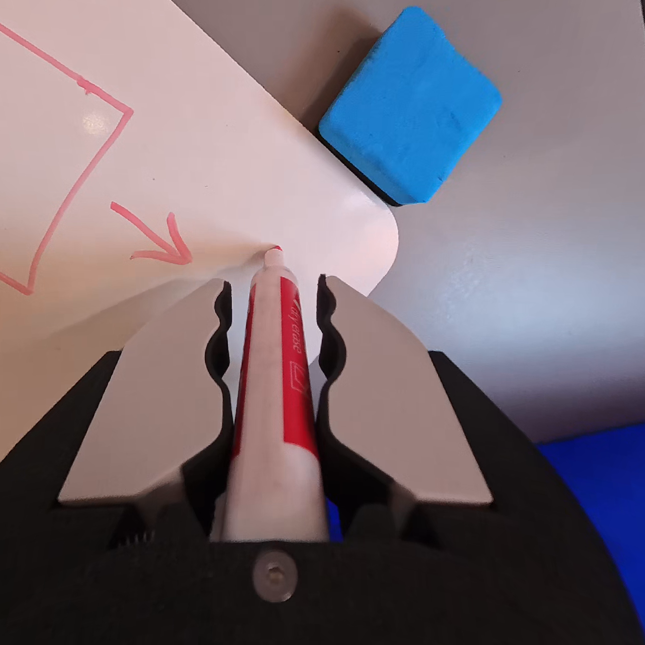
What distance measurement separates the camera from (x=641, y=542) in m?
0.156

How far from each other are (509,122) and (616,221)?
7.4 centimetres

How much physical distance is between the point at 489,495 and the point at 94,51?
0.177m

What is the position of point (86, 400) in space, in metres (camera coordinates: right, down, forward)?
(-0.050, 0.016, 0.075)

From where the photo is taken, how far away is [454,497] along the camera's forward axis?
0.067 m

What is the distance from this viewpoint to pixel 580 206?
0.192 m

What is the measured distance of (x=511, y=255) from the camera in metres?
0.190

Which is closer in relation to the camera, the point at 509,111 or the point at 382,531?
the point at 382,531

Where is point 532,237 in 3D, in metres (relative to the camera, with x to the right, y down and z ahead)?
(0.095, -0.040, 0.190)

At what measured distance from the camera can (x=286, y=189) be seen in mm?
155

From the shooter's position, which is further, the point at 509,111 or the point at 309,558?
the point at 509,111

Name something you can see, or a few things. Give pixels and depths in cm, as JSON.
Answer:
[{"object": "red-and-white marker", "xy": [275, 384], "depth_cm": 8.2}, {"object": "board", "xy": [67, 345], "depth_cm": 14.8}]

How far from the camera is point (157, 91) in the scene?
0.438 ft

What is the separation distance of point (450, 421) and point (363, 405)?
17 millimetres

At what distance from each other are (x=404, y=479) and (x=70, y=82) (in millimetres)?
166

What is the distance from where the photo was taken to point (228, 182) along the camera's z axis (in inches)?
5.84

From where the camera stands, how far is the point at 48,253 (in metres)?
0.137
